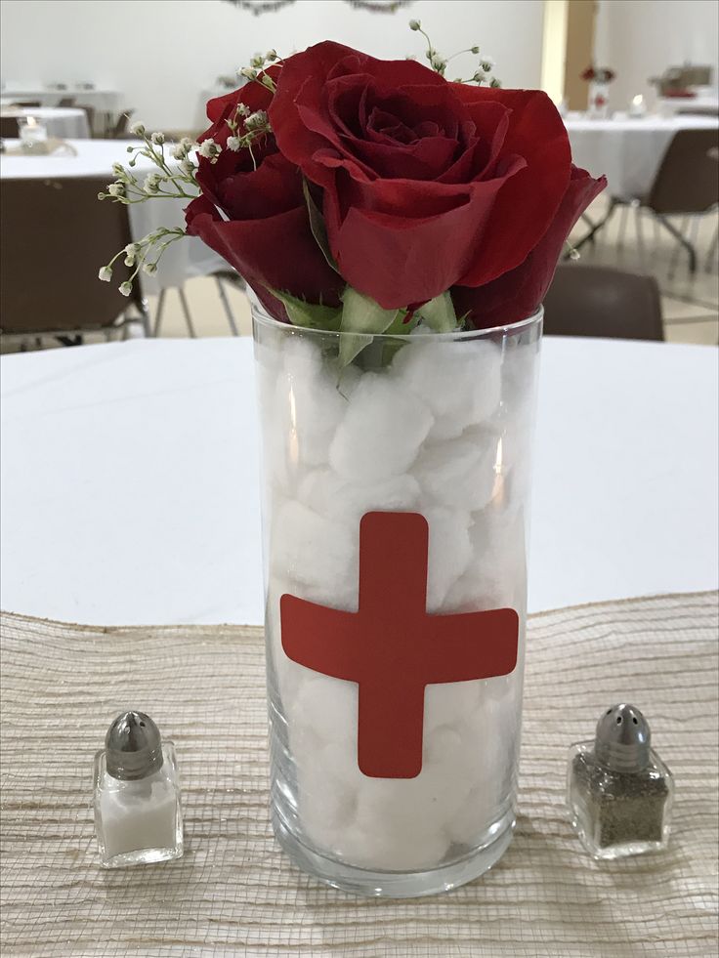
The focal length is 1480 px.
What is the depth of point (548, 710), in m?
0.65
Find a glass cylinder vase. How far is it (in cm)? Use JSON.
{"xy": [395, 596], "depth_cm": 49.8}
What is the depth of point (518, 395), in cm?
49.7
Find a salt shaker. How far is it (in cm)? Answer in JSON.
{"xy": [137, 794], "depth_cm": 55.3}
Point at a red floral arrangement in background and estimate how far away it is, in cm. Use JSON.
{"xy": [378, 189], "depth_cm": 42.2}
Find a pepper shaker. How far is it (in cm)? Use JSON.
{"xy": [619, 788], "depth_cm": 55.8}
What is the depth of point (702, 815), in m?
0.58
